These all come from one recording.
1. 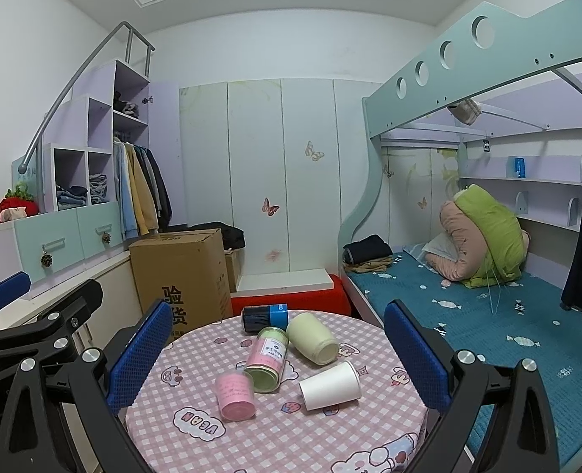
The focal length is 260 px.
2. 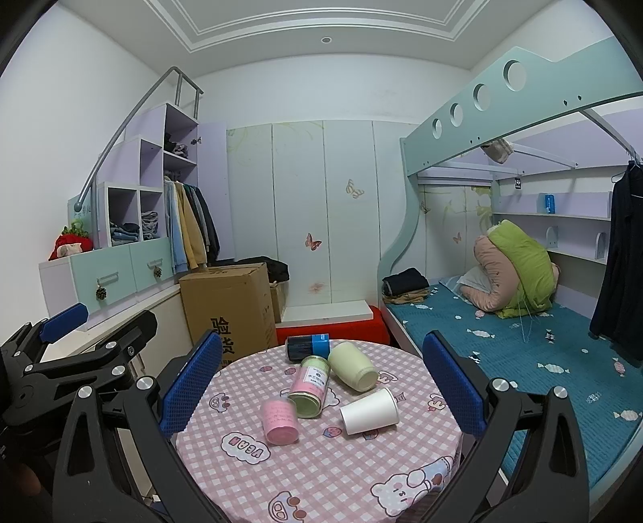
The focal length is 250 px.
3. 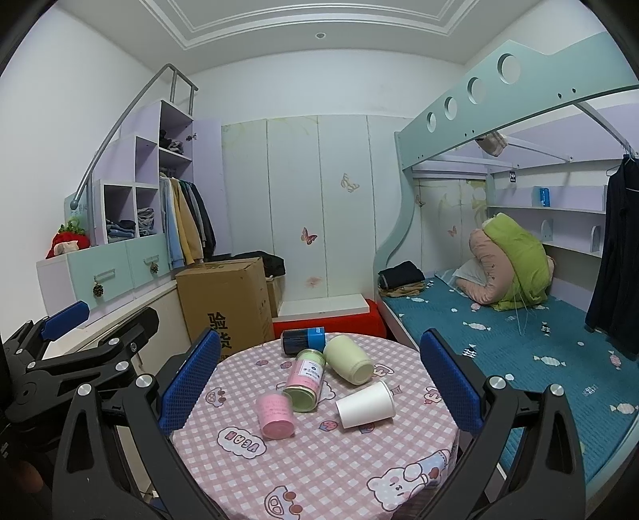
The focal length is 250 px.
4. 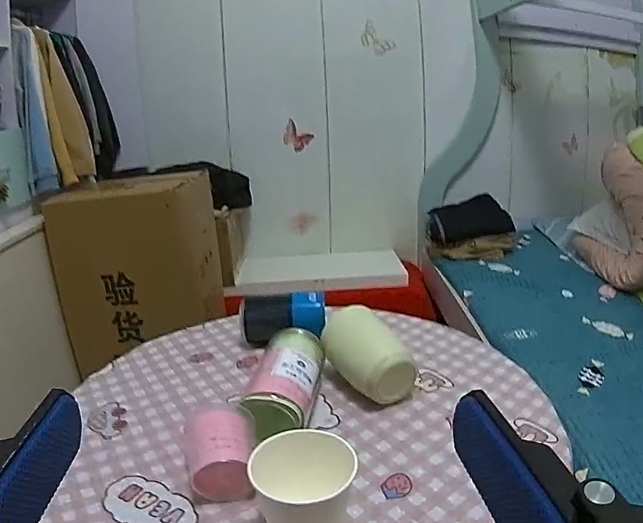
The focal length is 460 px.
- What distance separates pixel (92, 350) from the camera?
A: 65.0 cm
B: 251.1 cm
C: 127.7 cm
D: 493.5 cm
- C: 127.7 cm
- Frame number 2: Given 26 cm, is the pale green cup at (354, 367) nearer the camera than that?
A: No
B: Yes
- A: No
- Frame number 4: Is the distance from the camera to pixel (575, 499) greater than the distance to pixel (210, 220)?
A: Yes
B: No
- B: No
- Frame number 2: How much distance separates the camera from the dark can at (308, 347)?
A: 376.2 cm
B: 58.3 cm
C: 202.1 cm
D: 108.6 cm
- B: 58.3 cm
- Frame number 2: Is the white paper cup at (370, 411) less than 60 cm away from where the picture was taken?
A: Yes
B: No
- A: Yes
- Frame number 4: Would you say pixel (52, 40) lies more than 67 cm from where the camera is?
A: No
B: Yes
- B: Yes
